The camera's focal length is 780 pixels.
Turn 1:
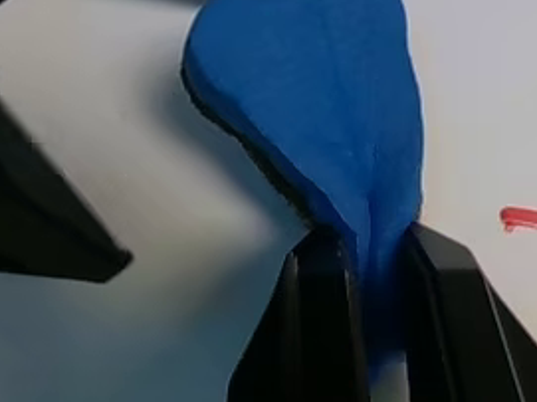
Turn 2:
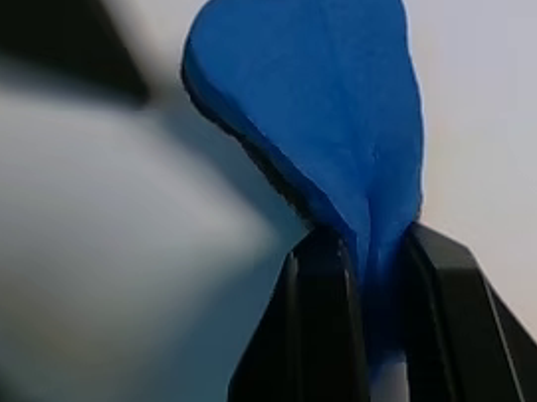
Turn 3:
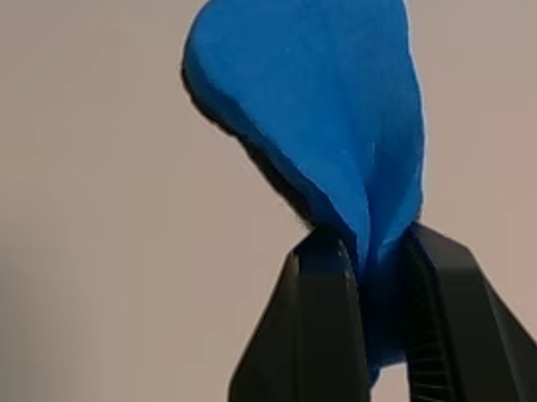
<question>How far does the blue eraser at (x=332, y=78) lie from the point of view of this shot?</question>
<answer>In this image, the depth of the blue eraser at (x=332, y=78) is roughly 13.9 cm.</answer>
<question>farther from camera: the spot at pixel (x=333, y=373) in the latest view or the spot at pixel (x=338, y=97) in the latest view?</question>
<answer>Between the spot at pixel (x=338, y=97) in the latest view and the spot at pixel (x=333, y=373) in the latest view, the one that lies farther from the camera is the spot at pixel (x=338, y=97) in the latest view.</answer>
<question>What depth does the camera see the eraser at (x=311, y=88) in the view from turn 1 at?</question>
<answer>Judging by eye, the eraser at (x=311, y=88) in the view from turn 1 is 15.0 cm from the camera.</answer>
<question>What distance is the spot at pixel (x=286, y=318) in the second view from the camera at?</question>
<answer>Seen from the camera, the spot at pixel (x=286, y=318) in the second view lies at a depth of 10.3 cm.</answer>
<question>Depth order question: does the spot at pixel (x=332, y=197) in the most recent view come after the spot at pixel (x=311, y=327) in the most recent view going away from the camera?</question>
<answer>yes</answer>
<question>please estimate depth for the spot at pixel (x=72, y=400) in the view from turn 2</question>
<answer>From the lens, the spot at pixel (x=72, y=400) in the view from turn 2 is about 18.3 cm away.</answer>
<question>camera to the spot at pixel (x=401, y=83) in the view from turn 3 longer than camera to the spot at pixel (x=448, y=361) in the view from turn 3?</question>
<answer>yes</answer>
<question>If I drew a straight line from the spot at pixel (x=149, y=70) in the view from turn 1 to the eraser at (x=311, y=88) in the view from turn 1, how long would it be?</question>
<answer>A string stretched from the spot at pixel (x=149, y=70) in the view from turn 1 to the eraser at (x=311, y=88) in the view from turn 1 would measure 7.7 cm.</answer>
